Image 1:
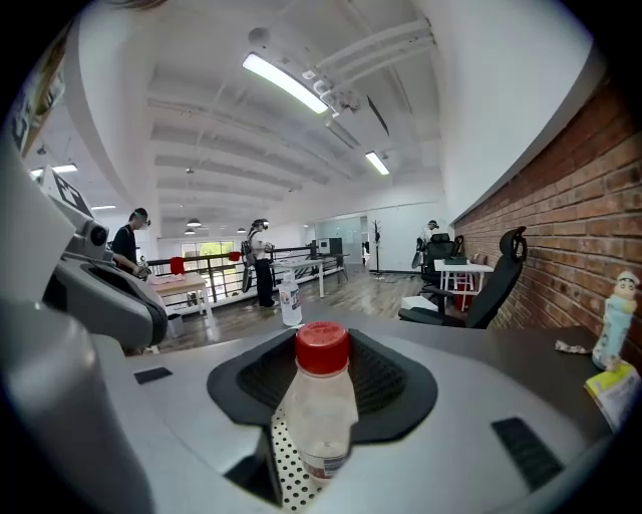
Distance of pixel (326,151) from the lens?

Estimated at 11.8 feet.

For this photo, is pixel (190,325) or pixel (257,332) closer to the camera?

Pixel (257,332), by the look of it.

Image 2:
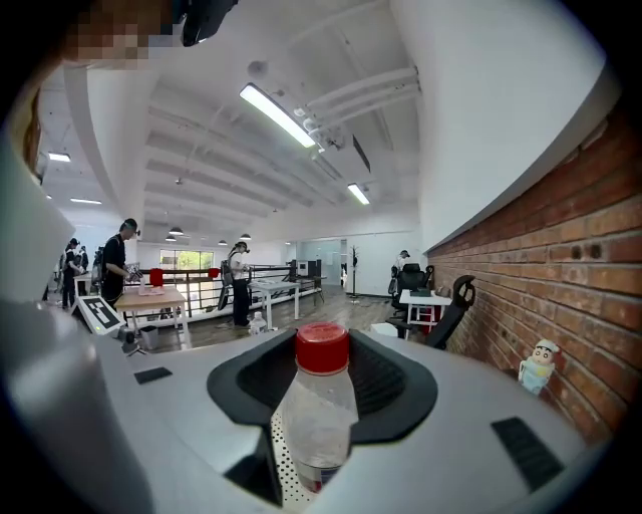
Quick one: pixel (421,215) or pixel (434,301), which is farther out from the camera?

The more distant is pixel (421,215).

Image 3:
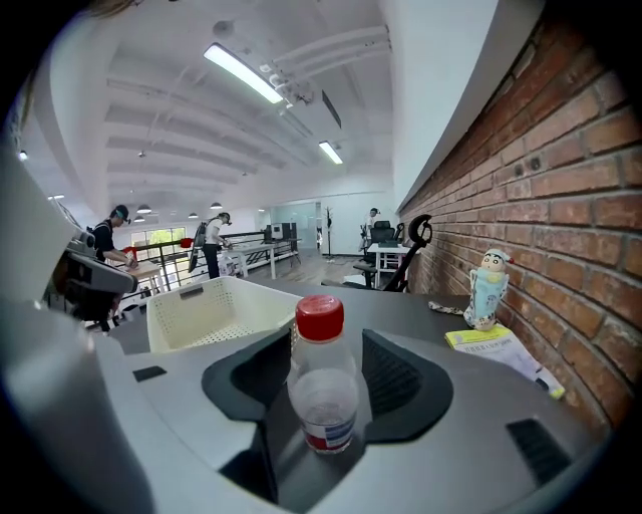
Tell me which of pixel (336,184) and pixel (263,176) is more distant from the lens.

I think pixel (263,176).

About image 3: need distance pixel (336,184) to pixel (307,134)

Roughly 8.6 feet in a straight line.

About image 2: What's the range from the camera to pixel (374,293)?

About 15.7 feet.

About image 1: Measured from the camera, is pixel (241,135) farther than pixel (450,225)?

No.

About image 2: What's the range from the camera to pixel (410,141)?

Estimated at 6.4 feet.

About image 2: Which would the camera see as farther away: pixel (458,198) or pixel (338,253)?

Pixel (338,253) is the more distant one.

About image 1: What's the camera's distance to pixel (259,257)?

It's about 7.8 feet away.

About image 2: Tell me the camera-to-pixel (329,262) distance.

About 19.2 feet from the camera.

